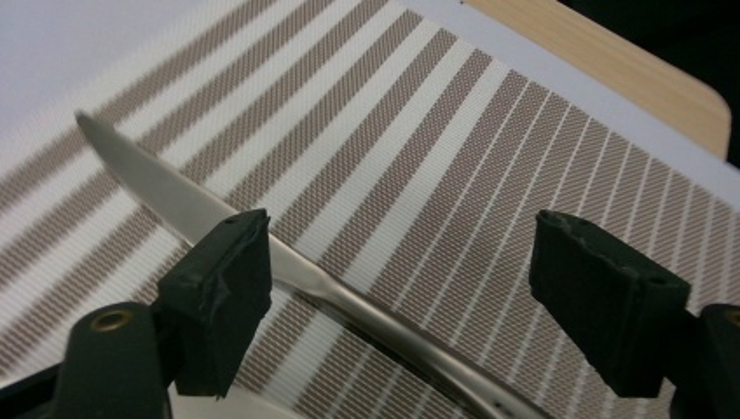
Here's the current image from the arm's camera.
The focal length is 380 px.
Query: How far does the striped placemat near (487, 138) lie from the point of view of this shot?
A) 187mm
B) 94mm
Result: A
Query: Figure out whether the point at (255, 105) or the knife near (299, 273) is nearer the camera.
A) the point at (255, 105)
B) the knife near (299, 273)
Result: B
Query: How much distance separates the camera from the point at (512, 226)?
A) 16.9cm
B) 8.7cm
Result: A
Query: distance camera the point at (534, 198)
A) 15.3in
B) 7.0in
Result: B
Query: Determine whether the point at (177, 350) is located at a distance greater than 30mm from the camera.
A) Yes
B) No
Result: A
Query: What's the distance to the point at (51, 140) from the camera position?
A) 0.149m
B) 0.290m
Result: A
